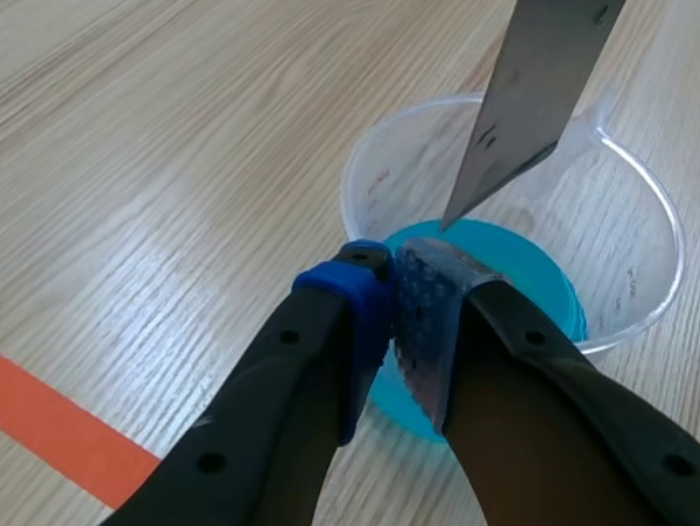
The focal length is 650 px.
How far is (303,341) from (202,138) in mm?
241

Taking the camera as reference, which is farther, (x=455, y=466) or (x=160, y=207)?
(x=160, y=207)

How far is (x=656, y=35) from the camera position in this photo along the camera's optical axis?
0.387 meters

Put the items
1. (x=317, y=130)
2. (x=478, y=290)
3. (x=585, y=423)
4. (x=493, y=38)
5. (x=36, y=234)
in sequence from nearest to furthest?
(x=585, y=423) < (x=478, y=290) < (x=36, y=234) < (x=317, y=130) < (x=493, y=38)

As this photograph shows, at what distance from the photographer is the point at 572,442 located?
6.5 cm

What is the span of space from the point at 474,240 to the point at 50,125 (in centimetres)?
20.8

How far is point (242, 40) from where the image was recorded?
35.6 centimetres

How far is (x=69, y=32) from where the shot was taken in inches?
13.73

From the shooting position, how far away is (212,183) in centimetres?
28.9

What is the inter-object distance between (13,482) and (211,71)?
0.219 metres

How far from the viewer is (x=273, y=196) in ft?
0.942

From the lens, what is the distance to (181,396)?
227 mm

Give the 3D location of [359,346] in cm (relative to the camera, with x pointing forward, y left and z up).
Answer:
(9.8, -0.1, -1.2)

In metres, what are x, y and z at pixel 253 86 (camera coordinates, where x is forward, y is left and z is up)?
(0.333, 0.050, 0.092)

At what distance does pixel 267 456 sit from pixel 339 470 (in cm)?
16.0

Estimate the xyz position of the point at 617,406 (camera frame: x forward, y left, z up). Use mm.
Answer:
(65, -26, -14)

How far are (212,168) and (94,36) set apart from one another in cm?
12.4

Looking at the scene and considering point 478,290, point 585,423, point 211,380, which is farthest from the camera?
point 211,380

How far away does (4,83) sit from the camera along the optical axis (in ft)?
1.047

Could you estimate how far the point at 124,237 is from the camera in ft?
0.877

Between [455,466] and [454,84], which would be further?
[454,84]

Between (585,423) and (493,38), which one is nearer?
(585,423)
